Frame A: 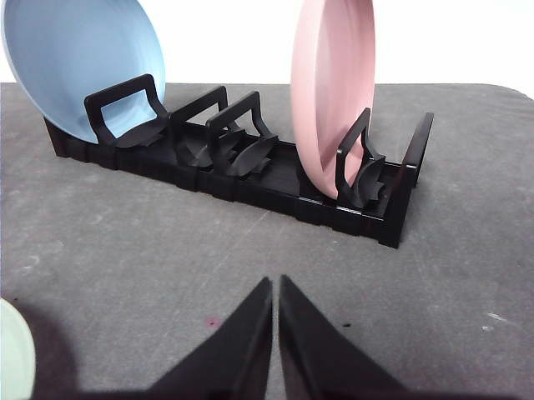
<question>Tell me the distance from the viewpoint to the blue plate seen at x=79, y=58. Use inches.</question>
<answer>16.8 inches.</answer>
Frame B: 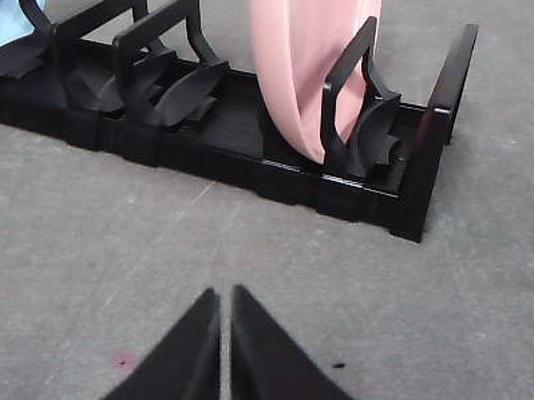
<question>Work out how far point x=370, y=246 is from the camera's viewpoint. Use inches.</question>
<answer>12.7 inches.</answer>
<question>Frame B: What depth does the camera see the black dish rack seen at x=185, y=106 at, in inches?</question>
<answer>15.6 inches.</answer>
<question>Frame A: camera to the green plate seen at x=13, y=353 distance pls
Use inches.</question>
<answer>8.6 inches.</answer>
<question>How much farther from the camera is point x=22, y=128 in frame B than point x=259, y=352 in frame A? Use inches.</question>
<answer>12.3 inches.</answer>
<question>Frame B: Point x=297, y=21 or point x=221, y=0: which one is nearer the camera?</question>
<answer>Point x=297, y=21.</answer>
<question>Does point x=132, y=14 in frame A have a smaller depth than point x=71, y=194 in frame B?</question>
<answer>No.</answer>
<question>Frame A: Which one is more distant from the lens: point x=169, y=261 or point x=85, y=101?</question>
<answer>Point x=85, y=101.</answer>
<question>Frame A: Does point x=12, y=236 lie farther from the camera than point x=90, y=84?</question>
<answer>No.</answer>
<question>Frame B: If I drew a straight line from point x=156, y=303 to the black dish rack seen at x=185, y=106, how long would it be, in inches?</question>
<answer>6.3 inches.</answer>
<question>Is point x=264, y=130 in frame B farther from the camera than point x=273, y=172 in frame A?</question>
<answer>No.</answer>
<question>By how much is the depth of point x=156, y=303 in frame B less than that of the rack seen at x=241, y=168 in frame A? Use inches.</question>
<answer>4.2 inches.</answer>
